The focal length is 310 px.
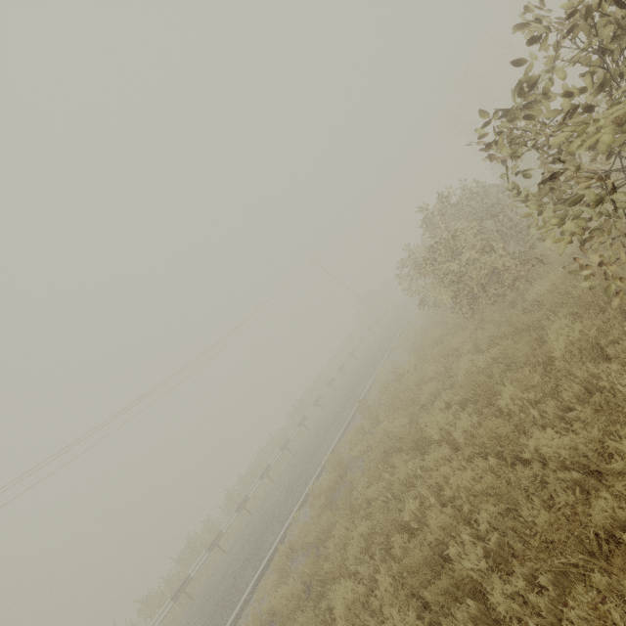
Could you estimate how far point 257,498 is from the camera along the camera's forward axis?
734 inches

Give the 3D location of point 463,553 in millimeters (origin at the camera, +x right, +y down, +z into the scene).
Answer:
(1905, 3046, 3971)

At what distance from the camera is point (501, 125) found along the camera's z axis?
12.9 feet

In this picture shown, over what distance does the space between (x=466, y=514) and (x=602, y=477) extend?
1928 mm

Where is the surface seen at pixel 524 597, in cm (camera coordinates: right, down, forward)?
(207, 278, 306)

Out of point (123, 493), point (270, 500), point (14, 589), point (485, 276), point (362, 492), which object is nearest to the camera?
point (362, 492)

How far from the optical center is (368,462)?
28.4 ft

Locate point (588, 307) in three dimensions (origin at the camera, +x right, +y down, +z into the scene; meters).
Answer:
(4.56, -0.09, 5.19)

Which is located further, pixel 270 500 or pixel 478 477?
pixel 270 500

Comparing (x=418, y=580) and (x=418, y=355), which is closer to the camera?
(x=418, y=580)

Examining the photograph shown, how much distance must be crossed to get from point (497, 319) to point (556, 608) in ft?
18.6

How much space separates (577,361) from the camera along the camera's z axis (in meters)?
4.64

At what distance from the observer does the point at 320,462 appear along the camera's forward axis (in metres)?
12.4

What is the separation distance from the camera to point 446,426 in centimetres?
599

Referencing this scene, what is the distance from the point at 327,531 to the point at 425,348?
6222mm

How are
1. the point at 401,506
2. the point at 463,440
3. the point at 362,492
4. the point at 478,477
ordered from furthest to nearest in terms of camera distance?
the point at 362,492 > the point at 401,506 > the point at 463,440 > the point at 478,477

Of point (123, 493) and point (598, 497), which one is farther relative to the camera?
point (123, 493)

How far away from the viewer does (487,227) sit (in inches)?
369
